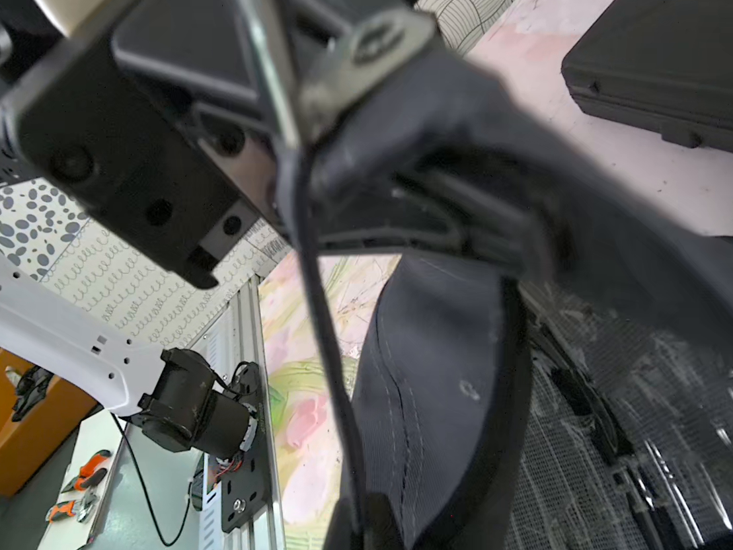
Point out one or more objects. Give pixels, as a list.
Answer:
- silver metal buckle [371, 49]

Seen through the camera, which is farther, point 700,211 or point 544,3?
point 544,3

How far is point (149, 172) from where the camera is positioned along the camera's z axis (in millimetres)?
98

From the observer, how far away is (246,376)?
61.7cm

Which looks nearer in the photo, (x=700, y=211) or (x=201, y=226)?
(x=201, y=226)

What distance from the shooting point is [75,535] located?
711 mm

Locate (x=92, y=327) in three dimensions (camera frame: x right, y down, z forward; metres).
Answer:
(-0.262, 0.047, 0.420)

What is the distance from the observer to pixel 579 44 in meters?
0.395

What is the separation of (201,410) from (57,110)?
45.6 cm

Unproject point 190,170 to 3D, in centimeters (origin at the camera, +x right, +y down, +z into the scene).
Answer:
(-4.2, -2.3, 10.5)

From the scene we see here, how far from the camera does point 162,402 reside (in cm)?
45.8

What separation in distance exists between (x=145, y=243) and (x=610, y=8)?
0.442 metres

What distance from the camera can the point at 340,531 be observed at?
82mm

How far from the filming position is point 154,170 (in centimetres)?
9.9

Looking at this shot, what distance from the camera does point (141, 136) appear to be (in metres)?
0.094

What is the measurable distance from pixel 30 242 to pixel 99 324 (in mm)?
362

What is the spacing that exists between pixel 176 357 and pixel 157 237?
408 millimetres

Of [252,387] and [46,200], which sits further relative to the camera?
[46,200]
